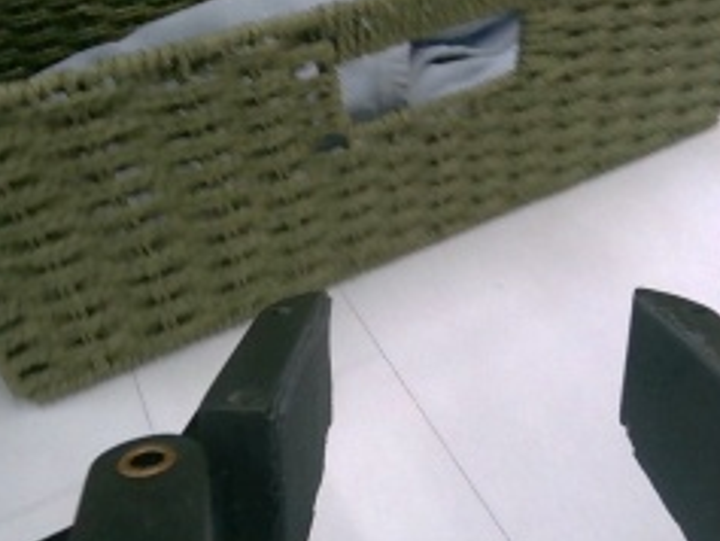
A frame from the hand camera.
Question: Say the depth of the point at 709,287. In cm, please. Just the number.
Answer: 27.5

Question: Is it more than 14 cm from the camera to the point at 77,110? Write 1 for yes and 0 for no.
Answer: 1

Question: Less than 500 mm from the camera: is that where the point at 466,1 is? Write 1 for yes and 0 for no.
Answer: 1

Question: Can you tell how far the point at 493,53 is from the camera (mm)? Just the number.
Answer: 390

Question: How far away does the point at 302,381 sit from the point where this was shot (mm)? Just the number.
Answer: 84

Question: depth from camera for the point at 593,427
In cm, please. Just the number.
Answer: 23.3

